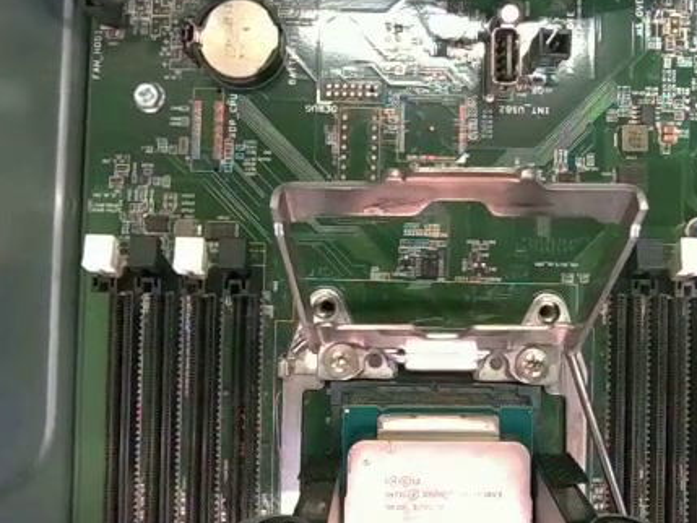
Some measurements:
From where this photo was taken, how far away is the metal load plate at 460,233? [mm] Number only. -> 162
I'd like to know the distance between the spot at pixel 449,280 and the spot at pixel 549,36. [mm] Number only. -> 65
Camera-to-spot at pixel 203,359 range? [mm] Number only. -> 166
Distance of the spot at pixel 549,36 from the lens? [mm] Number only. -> 151
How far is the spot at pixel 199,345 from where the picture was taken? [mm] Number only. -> 165
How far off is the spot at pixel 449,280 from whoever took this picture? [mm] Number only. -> 163
